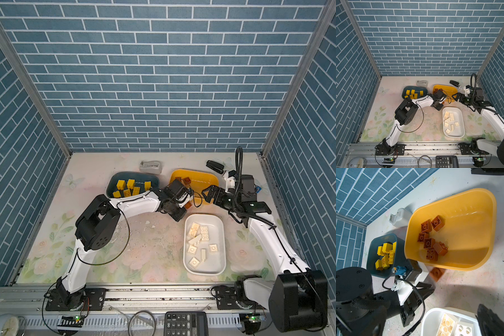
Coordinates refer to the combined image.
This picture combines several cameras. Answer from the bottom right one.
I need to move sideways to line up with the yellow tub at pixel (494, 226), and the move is 11.5 cm right.
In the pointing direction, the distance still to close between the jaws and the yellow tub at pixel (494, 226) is 10.7 cm.
